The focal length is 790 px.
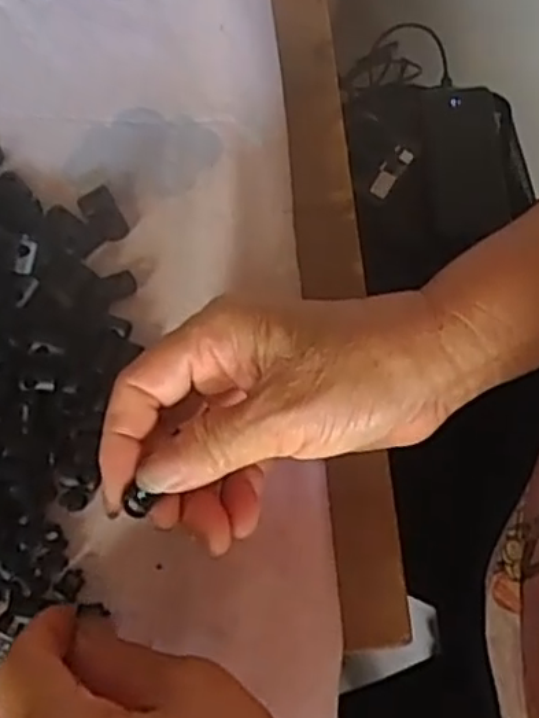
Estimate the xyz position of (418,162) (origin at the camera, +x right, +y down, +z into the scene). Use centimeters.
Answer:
(13.4, -17.6, 68.6)

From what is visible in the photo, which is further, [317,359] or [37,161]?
[37,161]

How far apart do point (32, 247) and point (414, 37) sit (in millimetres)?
553

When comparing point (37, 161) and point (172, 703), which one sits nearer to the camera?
point (172, 703)

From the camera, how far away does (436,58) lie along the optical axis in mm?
745

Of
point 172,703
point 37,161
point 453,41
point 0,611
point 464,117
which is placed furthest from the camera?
point 453,41

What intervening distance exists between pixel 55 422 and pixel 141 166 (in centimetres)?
11.8

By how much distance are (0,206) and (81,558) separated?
0.152 m

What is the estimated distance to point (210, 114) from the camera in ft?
1.167

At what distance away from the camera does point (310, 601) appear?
0.330 m

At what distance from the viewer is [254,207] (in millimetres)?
348

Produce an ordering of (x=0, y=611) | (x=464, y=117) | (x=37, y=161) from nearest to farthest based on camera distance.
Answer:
(x=0, y=611) → (x=37, y=161) → (x=464, y=117)

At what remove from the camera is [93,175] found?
36.1cm

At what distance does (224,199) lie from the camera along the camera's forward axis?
348mm

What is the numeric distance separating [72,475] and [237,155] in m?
0.152

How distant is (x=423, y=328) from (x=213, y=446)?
8.5 centimetres

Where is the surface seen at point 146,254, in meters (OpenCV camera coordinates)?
(-0.054, -0.047, 0.351)

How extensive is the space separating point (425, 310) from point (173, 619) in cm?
15.6

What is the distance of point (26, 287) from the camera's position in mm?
339

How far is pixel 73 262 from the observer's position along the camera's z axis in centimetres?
34.5

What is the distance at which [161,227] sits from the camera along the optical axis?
354 mm

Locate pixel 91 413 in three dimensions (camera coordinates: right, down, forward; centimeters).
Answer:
(-7.2, 2.1, 33.5)
